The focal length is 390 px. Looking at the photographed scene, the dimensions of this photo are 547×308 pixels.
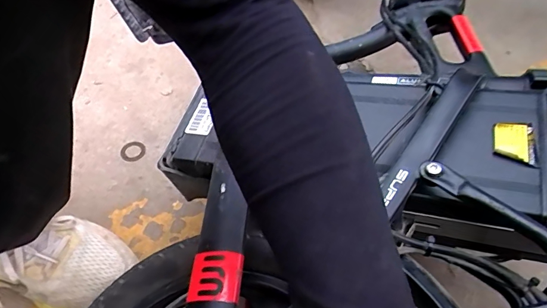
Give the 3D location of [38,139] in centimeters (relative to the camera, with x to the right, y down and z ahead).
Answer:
(-15.9, -1.0, 26.7)

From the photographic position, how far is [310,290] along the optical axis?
178mm

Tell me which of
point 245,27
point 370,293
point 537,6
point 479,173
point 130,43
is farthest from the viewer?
point 537,6

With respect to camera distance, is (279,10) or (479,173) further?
(479,173)

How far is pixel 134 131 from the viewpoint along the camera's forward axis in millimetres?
627

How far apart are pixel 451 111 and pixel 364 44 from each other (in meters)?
0.206

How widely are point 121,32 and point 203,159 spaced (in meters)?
0.468

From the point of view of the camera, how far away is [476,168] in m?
0.341

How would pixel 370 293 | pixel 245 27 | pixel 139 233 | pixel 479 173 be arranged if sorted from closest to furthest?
pixel 370 293, pixel 245 27, pixel 479 173, pixel 139 233

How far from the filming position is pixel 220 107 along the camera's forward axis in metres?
0.229

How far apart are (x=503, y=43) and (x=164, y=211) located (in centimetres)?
69.3

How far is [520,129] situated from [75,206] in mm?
538

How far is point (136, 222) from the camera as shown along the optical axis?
1.729 ft

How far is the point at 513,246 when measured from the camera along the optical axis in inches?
13.54

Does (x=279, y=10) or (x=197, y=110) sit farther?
(x=197, y=110)

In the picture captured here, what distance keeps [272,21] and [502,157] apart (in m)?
0.247

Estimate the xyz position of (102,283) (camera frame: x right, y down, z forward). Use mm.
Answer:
(-187, 142, 431)

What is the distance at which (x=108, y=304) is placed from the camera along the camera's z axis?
369mm

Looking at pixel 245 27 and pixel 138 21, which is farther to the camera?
pixel 138 21

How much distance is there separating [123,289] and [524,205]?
35.7 cm

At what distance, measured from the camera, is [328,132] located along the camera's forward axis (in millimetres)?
187

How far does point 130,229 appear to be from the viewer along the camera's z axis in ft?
1.706

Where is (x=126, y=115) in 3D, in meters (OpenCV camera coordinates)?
(-0.242, -0.063, 0.647)
